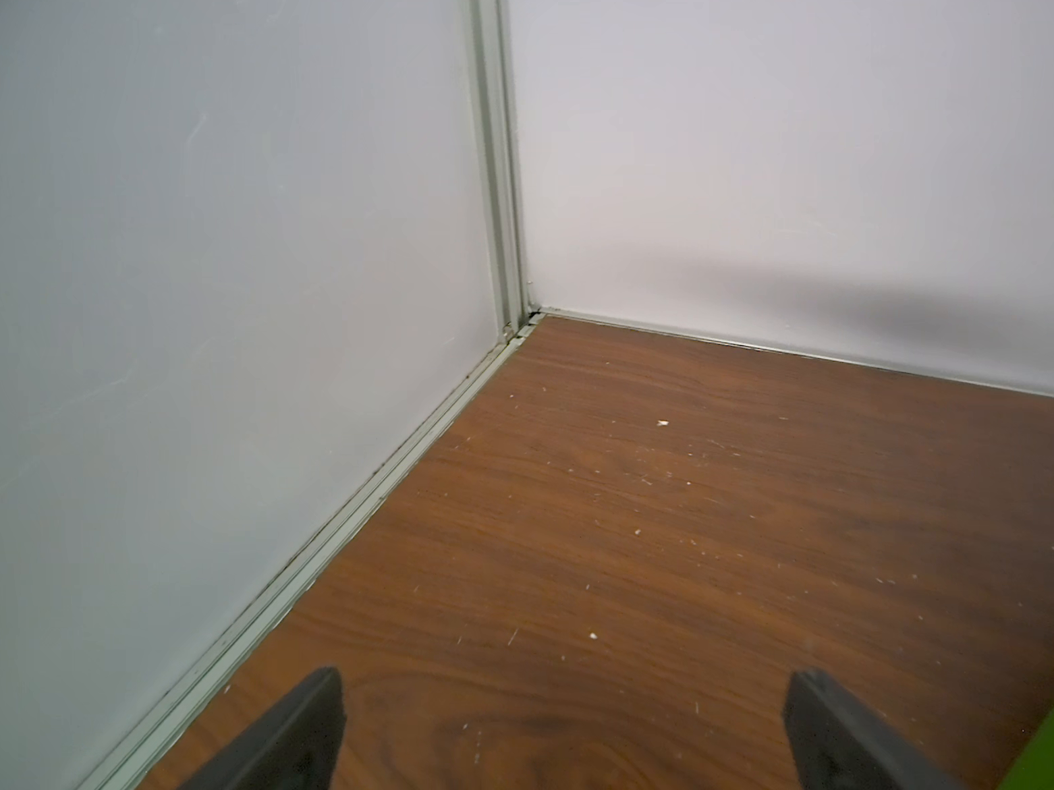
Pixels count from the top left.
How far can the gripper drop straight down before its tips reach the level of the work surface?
The tips are 5.2 inches up.
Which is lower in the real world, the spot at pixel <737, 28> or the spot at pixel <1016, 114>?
It's the spot at pixel <1016, 114>.
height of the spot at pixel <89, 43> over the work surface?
It's 9.2 inches up.
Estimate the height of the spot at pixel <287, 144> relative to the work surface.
It's 7.4 inches up.
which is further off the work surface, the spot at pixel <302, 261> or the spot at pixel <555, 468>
The spot at pixel <302, 261> is higher.
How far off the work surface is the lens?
The camera is at 9.0 inches.
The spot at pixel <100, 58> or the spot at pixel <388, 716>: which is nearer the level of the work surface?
It's the spot at pixel <388, 716>.
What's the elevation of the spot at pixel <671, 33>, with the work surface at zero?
It's 9.2 inches up.
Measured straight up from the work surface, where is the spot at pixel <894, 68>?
It's 8.2 inches up.
